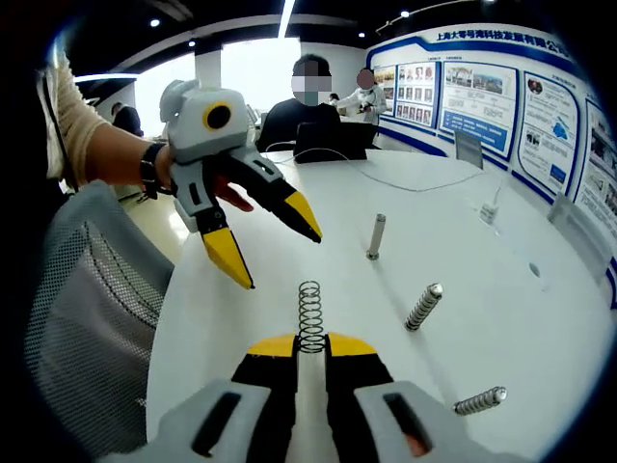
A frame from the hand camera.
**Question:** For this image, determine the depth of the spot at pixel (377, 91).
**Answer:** Looks like 184.0 centimeters.

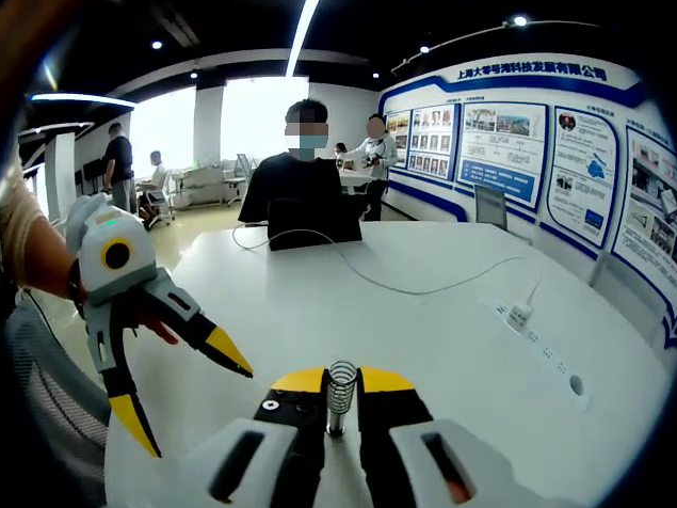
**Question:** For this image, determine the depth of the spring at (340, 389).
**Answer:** Looks like 10.8 centimeters.

